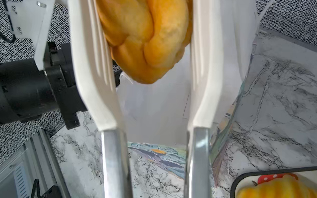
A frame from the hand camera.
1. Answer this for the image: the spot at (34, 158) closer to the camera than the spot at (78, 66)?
nope
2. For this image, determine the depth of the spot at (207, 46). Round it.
The camera is 7 centimeters from the spot at (207, 46).
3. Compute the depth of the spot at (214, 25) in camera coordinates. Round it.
Approximately 7 centimeters.
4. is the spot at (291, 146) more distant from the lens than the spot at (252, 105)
nope
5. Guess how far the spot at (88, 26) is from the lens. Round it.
7 centimeters or so.
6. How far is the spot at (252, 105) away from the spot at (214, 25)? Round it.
approx 40 centimeters
